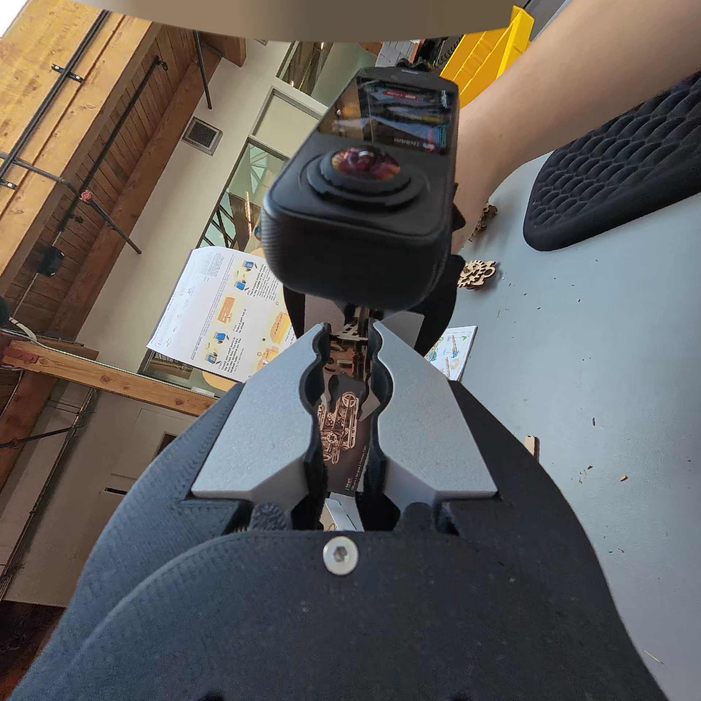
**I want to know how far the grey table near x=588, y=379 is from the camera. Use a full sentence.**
The range from the camera to the grey table near x=588, y=379 is 21.3 centimetres.

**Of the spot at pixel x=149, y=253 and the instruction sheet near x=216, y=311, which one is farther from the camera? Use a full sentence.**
Checking the instruction sheet near x=216, y=311 against the spot at pixel x=149, y=253, the farther from the camera turns out to be the spot at pixel x=149, y=253.

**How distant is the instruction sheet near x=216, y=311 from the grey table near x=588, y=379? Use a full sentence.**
The grey table near x=588, y=379 and the instruction sheet near x=216, y=311 sit about 66.3 centimetres from each other.

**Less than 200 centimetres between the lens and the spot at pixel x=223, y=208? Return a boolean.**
false

